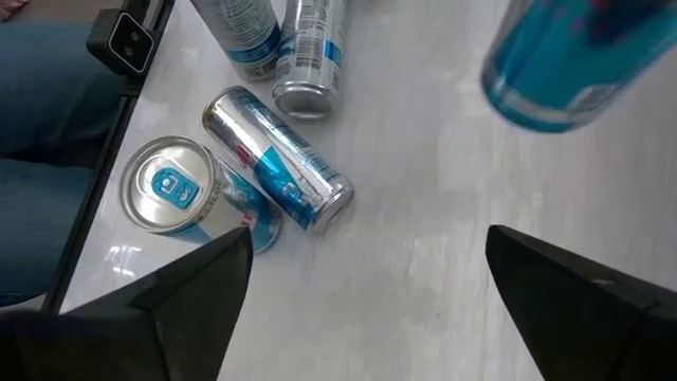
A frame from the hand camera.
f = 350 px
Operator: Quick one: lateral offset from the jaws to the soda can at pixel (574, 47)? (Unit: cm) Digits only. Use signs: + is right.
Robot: +7.0
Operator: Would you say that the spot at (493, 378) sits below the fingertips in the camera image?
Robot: yes
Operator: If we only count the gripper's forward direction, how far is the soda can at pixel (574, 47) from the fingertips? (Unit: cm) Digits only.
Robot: 3.0
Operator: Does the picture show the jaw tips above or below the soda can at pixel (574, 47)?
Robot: below
